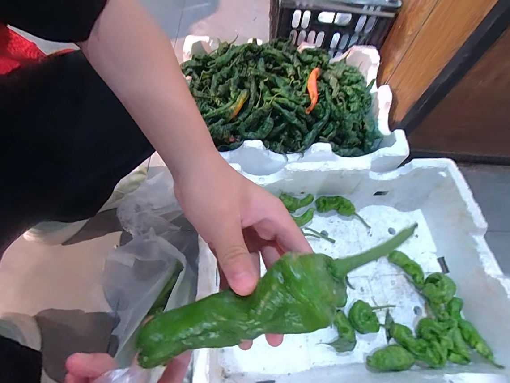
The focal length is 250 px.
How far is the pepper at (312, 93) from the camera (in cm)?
63.7
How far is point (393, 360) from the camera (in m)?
0.490
